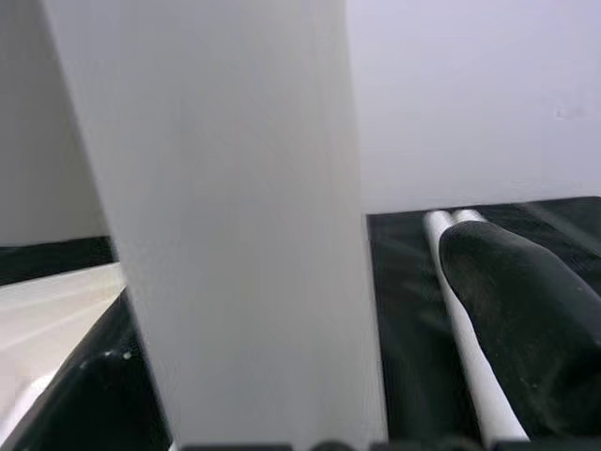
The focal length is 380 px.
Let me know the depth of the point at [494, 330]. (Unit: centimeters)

about 7.1 cm

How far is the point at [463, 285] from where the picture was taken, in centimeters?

about 8.3 cm

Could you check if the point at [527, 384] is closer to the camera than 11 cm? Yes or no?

yes

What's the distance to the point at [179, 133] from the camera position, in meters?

about 0.065 m

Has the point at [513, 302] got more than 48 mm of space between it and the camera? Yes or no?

yes

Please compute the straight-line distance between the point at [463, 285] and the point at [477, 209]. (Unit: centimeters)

about 49.7 cm

